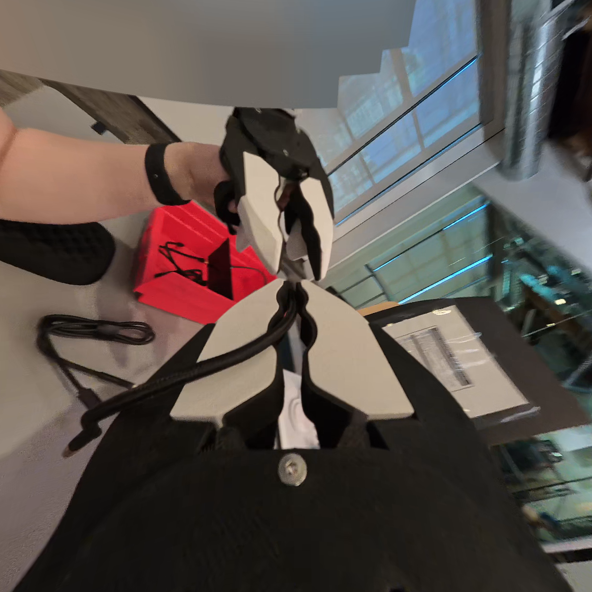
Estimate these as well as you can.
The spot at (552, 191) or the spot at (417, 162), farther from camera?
the spot at (417, 162)
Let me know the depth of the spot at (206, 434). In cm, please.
approximately 6 cm
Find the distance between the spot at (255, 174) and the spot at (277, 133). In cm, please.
approximately 6 cm
